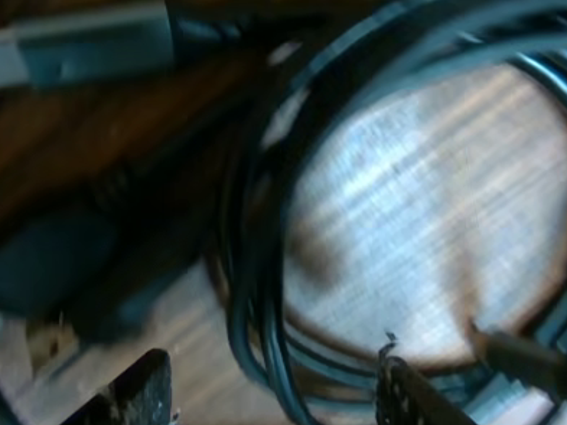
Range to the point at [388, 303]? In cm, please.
Approximately 11.5 centimetres.
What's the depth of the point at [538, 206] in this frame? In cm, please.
10.9 centimetres.
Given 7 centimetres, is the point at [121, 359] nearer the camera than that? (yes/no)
No
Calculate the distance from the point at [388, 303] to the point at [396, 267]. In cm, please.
Estimated: 1.1 centimetres.
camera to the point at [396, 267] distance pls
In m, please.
The depth is 0.109 metres.
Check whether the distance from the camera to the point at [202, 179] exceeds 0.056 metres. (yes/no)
Yes
